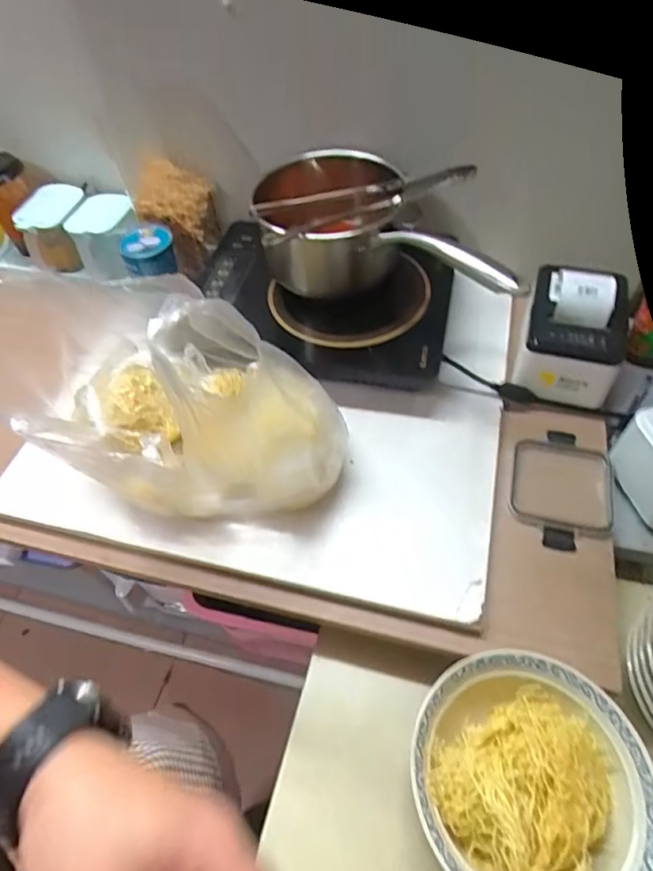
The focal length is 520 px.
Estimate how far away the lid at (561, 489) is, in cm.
57.0
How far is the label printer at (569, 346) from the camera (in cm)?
62.2
